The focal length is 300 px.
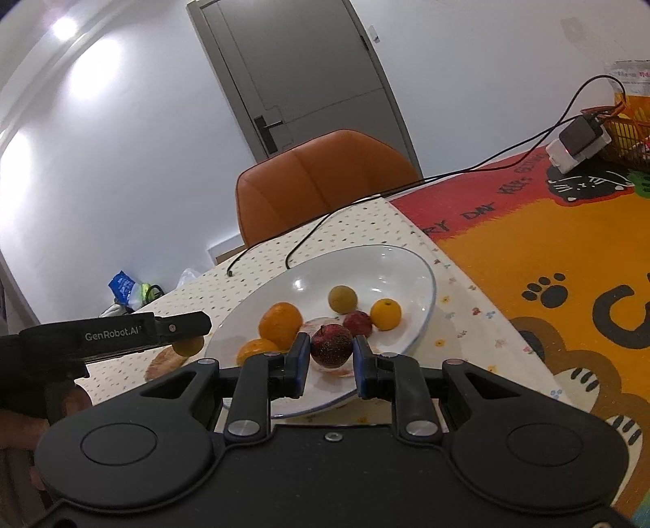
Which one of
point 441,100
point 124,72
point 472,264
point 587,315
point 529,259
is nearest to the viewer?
point 587,315

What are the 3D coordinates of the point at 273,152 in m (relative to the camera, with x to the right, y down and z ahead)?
(-0.346, -0.668, 1.630)

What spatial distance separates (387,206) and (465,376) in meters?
0.46

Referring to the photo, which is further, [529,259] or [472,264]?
[472,264]

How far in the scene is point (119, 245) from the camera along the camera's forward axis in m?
1.71

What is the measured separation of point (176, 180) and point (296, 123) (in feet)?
2.62

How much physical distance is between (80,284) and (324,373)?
2513 mm

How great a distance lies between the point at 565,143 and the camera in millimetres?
334

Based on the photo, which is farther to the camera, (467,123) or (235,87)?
(235,87)

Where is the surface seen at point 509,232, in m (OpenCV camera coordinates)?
(0.198, -0.041, 0.300)

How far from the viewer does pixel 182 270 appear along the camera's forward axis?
1.84 meters

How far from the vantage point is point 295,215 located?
72.6cm

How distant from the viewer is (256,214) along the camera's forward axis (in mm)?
671

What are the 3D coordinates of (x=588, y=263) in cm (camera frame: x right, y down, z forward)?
(22.8, -0.5, 20.2)

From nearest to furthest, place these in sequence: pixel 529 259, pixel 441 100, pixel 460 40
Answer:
pixel 529 259, pixel 460 40, pixel 441 100

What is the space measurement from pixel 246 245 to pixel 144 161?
4.805 ft

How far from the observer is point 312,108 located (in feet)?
5.10

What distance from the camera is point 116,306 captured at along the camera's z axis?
172.9cm

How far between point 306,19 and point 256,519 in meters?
1.98

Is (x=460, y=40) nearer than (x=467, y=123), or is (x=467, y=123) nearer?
(x=460, y=40)

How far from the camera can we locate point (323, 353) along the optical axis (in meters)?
0.13

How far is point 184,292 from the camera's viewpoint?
0.57m

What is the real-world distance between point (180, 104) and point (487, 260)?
184.7cm
